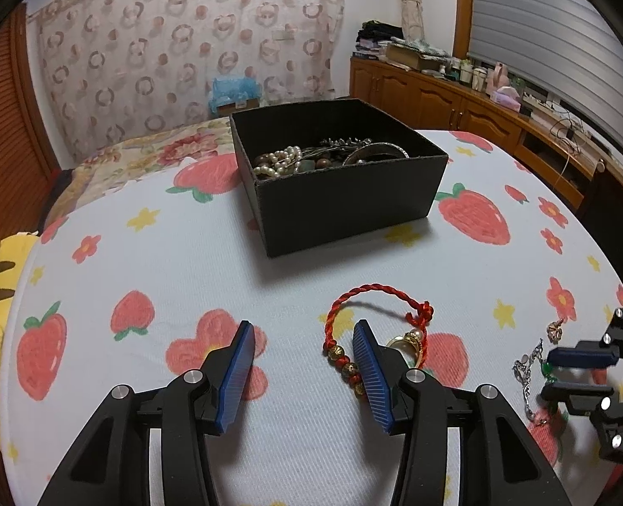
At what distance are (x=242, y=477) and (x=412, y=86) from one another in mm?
1835

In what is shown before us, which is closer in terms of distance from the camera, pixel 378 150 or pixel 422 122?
pixel 378 150

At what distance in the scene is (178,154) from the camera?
884 millimetres

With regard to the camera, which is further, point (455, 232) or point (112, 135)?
point (112, 135)

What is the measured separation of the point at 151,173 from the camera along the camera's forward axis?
0.802m

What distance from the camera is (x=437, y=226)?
18.4 centimetres

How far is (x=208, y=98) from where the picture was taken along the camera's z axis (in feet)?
5.156

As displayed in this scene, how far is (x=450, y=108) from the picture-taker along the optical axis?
113.3 cm

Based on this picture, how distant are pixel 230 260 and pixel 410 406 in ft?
0.433

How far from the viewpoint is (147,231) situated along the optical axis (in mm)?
178

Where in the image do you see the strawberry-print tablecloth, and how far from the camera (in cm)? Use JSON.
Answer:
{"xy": [205, 271], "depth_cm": 15.3}

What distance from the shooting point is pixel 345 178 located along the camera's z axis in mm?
132

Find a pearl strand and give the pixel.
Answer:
(282, 160)

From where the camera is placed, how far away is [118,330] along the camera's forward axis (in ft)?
0.398

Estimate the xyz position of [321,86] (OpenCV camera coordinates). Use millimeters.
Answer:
(92, -1359, 1783)

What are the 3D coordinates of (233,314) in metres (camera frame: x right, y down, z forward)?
(-0.043, 0.034, 0.134)

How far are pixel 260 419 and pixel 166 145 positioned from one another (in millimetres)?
1205

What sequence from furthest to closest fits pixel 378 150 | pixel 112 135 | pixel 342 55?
pixel 342 55 > pixel 112 135 > pixel 378 150

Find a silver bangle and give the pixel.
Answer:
(379, 149)

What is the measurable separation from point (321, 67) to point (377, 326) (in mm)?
2165
